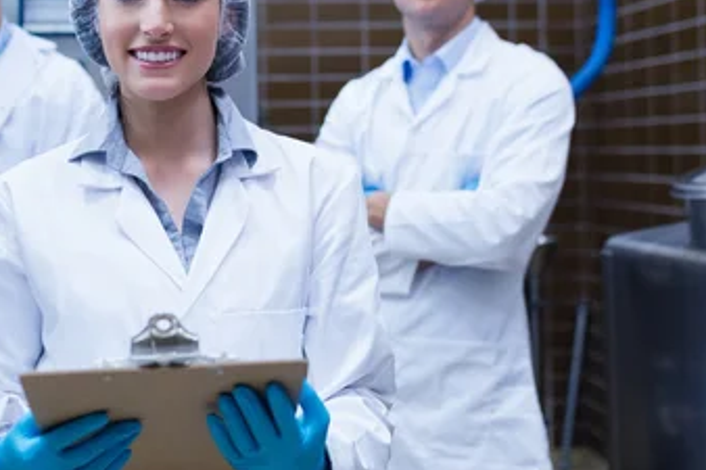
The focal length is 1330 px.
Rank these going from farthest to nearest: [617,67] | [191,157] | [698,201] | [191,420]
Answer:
[617,67] → [698,201] → [191,157] → [191,420]

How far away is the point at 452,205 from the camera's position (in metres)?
2.19

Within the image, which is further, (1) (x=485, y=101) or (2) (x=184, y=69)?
(1) (x=485, y=101)

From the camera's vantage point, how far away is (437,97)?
7.79 feet

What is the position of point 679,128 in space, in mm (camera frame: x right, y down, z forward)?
(868, -284, 3601)

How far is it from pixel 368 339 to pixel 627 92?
2873 millimetres

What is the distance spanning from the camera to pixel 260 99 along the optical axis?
4130 millimetres

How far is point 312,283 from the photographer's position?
4.25 ft

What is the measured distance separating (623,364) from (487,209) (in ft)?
1.27

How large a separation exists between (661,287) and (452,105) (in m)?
0.49

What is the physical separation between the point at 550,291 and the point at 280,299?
3146mm

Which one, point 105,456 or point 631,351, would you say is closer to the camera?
point 105,456

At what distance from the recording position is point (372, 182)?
8.05 feet

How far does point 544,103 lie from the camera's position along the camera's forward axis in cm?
228

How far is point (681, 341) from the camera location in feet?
6.93

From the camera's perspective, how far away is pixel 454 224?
7.15ft

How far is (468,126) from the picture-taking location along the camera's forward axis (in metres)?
2.33

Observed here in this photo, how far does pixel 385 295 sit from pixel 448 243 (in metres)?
0.18

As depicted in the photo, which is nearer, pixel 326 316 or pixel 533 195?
pixel 326 316

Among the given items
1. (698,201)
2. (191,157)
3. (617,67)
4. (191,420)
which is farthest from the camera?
(617,67)

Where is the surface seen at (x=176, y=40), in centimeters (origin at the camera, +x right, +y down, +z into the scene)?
(-17, -18, 125)

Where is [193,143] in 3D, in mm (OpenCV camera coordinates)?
(-161, -93, 1336)

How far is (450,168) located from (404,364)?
1.16ft
